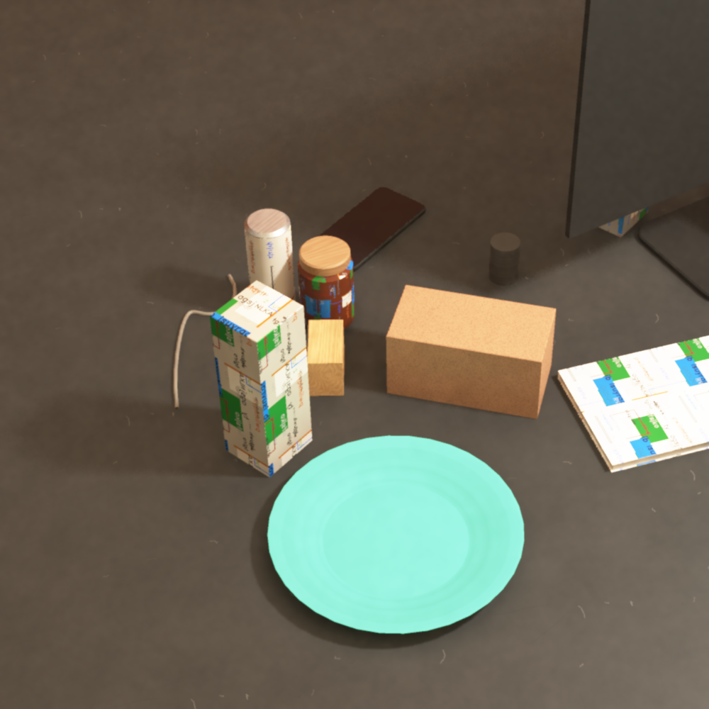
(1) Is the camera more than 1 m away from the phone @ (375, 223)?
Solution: Yep
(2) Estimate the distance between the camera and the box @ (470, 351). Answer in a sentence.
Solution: The camera is 1.66 m from the box @ (470, 351).
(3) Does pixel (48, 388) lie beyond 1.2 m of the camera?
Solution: Yep
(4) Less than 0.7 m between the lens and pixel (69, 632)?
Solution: Nope
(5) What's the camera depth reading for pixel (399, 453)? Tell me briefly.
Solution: Approximately 1.66 m.
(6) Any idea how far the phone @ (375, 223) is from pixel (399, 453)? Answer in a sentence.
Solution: They're about 0.41 m apart.
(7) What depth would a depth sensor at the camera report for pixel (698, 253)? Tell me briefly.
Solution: 1.89 m or so.
